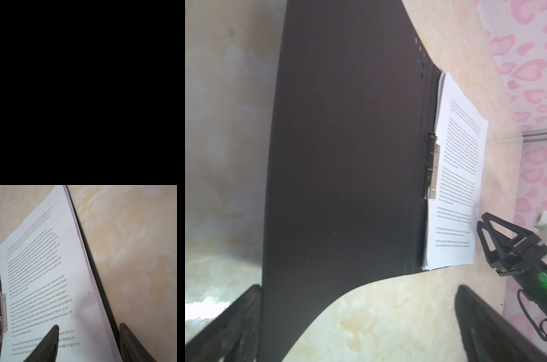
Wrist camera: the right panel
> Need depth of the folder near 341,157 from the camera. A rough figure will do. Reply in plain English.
That's 19 centimetres.
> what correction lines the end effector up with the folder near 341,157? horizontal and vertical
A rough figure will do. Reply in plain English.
About 1 centimetre left and 2 centimetres up.
